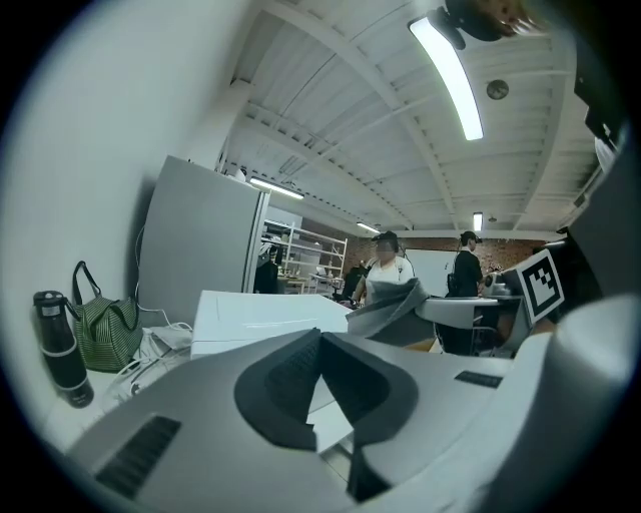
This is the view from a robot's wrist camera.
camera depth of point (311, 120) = 6 ft
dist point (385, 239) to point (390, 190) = 8 ft
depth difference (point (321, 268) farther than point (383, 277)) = 10 ft
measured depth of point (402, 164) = 7 ft
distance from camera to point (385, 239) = 5 ft
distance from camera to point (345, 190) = 12 ft
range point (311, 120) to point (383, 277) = 7 ft
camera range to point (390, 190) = 10 ft
